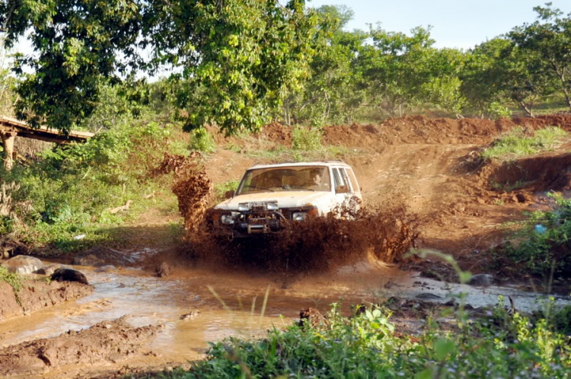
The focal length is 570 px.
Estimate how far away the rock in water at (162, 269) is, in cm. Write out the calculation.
Edge pixels: (162, 261), (162, 277)
Physical span: about 27.8 cm
Apparent span = 277 - 261 = 16 px
Depth = focal length * physical span / apparent span = 570 * 27.8 / 16 = 990.4 cm
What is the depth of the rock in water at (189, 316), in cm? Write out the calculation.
Edge pixels: (179, 319), (198, 312)
Physical span: about 25.5 cm
Apparent span = sqrt((198 - 179)^2 + (319 - 312)^2) = 20 px
Depth = focal length * physical span / apparent span = 570 * 25.5 / 20 = 726.8 cm
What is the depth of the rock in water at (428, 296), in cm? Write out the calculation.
Edge pixels: (415, 297), (441, 297)
Physical span: about 36.4 cm
Apparent span = 441 - 415 = 26 px
Depth = focal length * physical span / apparent span = 570 * 36.4 / 26 = 798.0 cm
